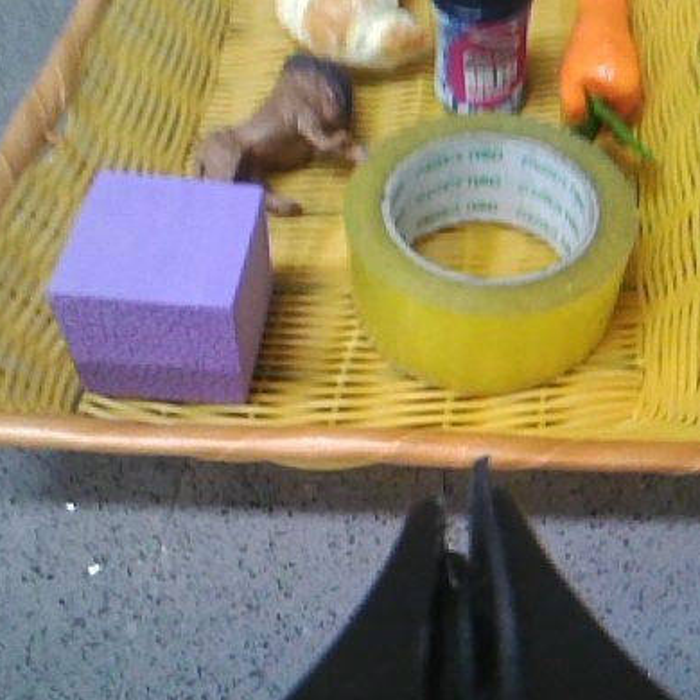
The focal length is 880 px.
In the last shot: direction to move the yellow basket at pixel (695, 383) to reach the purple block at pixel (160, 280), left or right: left
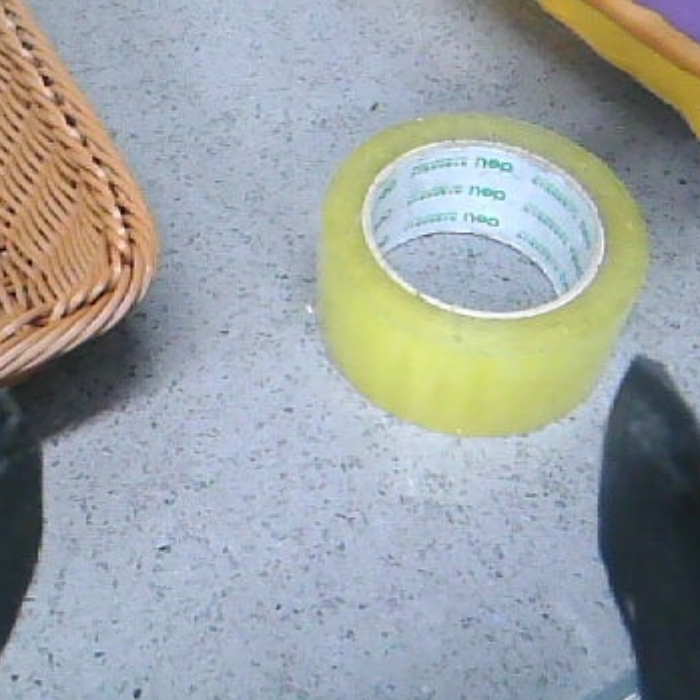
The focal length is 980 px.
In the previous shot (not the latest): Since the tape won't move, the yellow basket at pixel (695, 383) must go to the left in the image to meet it.
